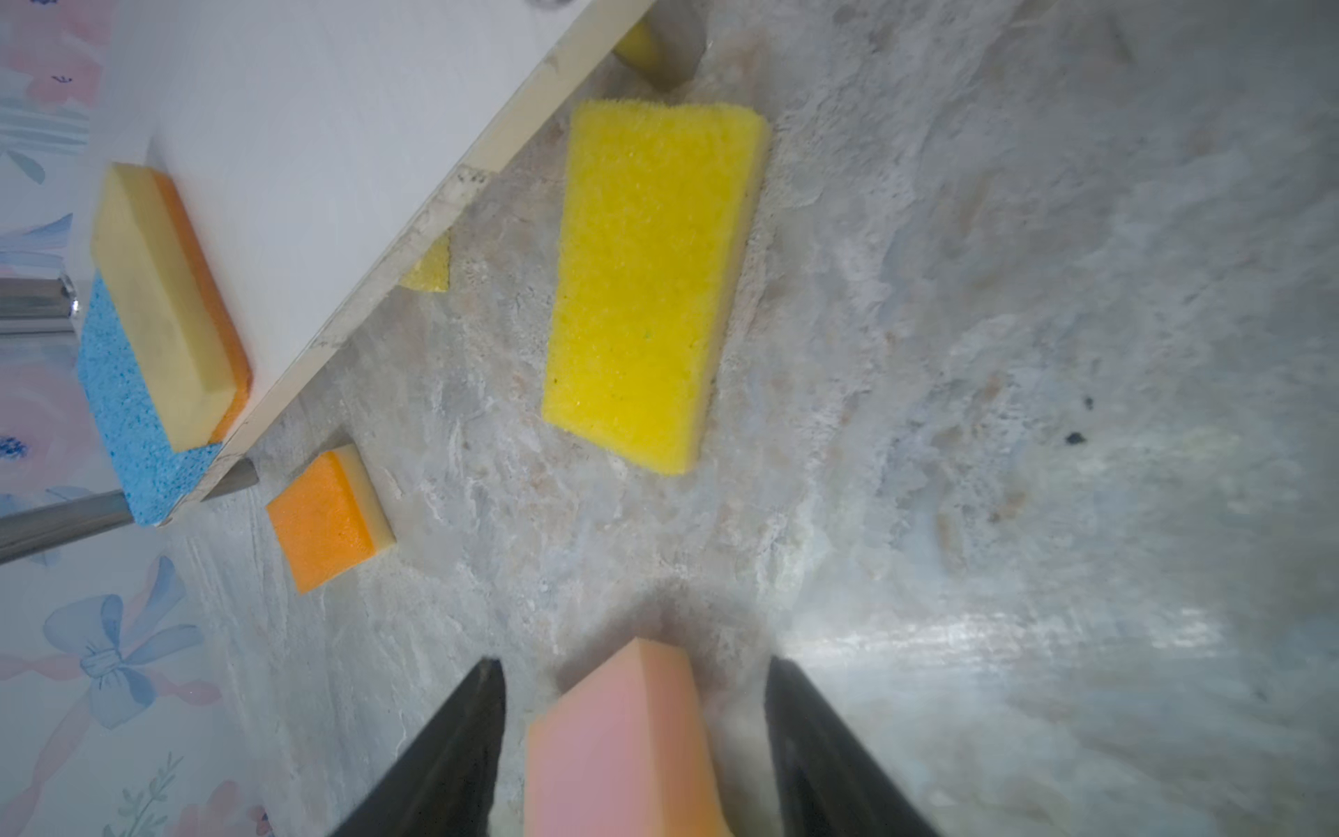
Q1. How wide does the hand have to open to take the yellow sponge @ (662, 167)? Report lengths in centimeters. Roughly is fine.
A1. 7 cm

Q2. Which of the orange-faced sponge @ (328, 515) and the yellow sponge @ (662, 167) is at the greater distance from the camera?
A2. the orange-faced sponge

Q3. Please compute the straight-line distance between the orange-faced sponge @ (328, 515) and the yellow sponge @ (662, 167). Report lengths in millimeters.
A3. 299 mm

